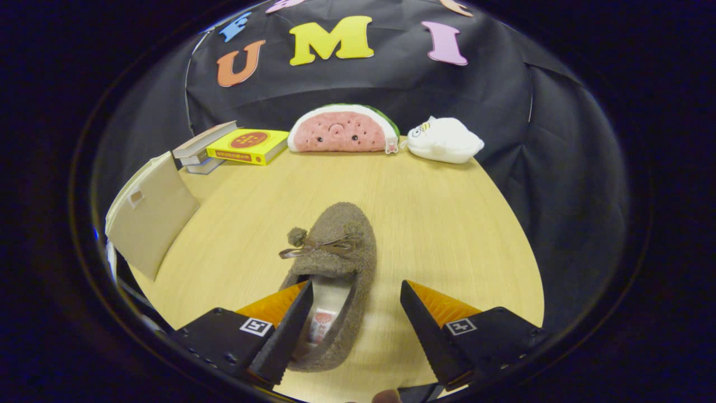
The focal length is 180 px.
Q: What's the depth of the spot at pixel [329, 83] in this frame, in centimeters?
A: 55.3 cm
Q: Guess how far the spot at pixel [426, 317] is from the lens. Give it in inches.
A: 3.3 in
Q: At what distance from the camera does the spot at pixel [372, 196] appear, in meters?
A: 0.315 m
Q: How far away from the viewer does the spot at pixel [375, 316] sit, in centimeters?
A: 14.9 cm
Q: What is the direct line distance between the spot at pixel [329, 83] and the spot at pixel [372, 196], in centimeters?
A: 61.0 cm
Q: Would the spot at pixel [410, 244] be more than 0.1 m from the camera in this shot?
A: yes
